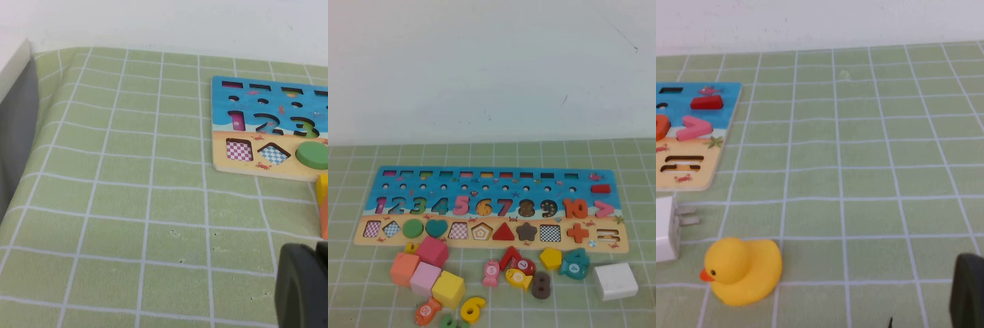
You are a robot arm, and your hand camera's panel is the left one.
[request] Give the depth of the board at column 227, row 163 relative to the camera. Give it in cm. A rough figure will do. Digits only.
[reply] 40
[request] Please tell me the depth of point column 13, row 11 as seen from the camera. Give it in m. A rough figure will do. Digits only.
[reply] 0.60
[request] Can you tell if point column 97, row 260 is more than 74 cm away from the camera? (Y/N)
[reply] N
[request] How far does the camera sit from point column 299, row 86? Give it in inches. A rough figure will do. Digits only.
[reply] 22
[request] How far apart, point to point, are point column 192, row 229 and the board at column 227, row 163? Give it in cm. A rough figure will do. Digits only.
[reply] 9
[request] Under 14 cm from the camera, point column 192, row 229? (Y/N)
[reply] N
